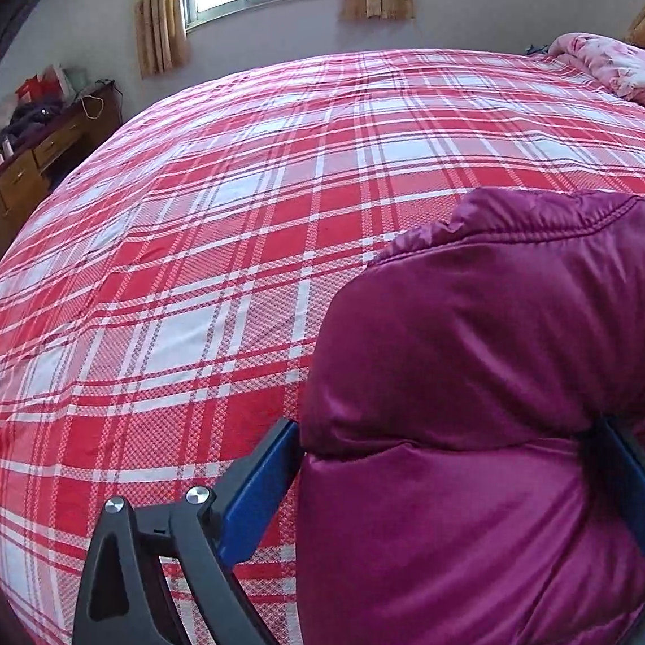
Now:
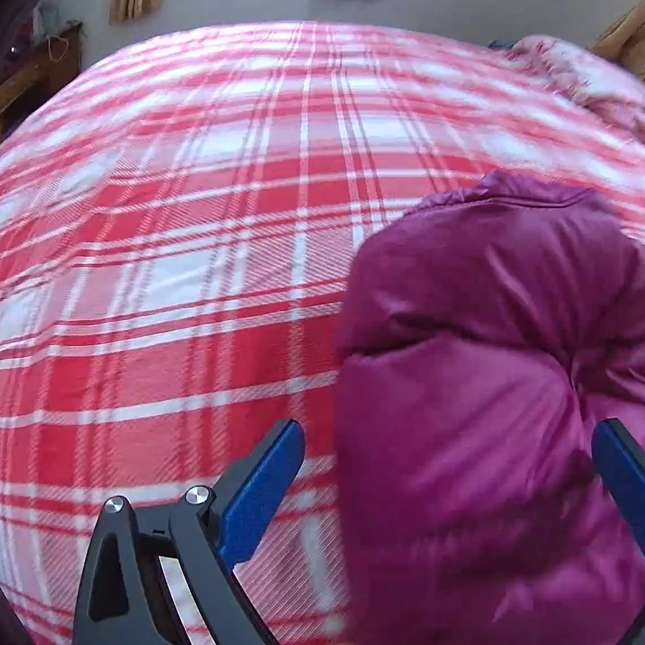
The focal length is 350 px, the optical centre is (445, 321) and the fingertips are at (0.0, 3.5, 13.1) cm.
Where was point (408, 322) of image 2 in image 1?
[356, 428]
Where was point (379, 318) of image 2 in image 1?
[325, 419]
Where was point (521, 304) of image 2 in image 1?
[511, 390]
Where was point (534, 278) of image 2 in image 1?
[536, 346]
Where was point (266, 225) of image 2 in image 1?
[270, 273]
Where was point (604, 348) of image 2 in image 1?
out of view
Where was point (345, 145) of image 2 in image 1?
[362, 173]
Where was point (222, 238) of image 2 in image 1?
[225, 291]
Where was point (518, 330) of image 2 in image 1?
[513, 423]
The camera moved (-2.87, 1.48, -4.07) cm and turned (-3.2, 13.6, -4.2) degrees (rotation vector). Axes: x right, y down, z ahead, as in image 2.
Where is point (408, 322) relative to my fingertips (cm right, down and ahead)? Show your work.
Same point in image 1: (356, 428)
Lens distortion: small
Without the rotation = (356, 428) rotated by (3.2, -13.6, 4.2) degrees = (254, 406)
Parallax in x = 254 − 408 = -154 px
Pixels from centre = 254 − 445 = -191 px
Depth = (focal length × move right − pixels from centre × move ahead) ÷ parallax = (350 × (-2.87) − (-191) × (-4.07)) ÷ (-154) = (-1004.5 − 777.37) ÷ (-154) = -1781.87 ÷ (-154) = 11.6 cm
Right of the camera = (x − centre x) × depth ÷ focal length = (408 − 445) × 11.6 ÷ 350 = -1.2 cm
Down from the camera = (y − centre y) × depth ÷ focal length = (322 − 321) × 11.6 ÷ 350 = 0.0 cm
Offset = (right, down, depth) − fingertips = (-1.2, 0.0, 11.6) − (0.0, 3.5, 13.1) = (-1.2, -3.5, -1.5) cm
Would closing now pinch that exact spot? no
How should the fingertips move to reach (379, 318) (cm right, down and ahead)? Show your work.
Same point in image 1: (325, 419)
Lens distortion: small
Without the rotation = (325, 419) rotated by (3.2, -13.6, 4.2) degrees = (217, 396)
Parallax in x = 217 − 379 = -162 px
Pixels from centre = 217 − 445 = -228 px
Depth = (focal length × move right − pixels from centre × move ahead) ÷ parallax = (350 × (-2.87) − (-228) × (-4.07)) ÷ (-162) = (-1004.5 − 927.96) ÷ (-162) = -1932.46 ÷ (-162) = 11.9 cm
Right of the camera = (x − centre x) × depth ÷ focal length = (379 − 445) × 11.9 ÷ 350 = -2.2 cm
Down from the camera = (y − centre y) × depth ÷ focal length = (318 − 321) × 11.9 ÷ 350 = -0.1 cm
Offset = (right, down, depth) − fingertips = (-2.2, -0.1, 11.9) − (0.0, 3.5, 13.1) = (-2.2, -3.6, -1.2) cm
Would closing now pinch that exact spot? no
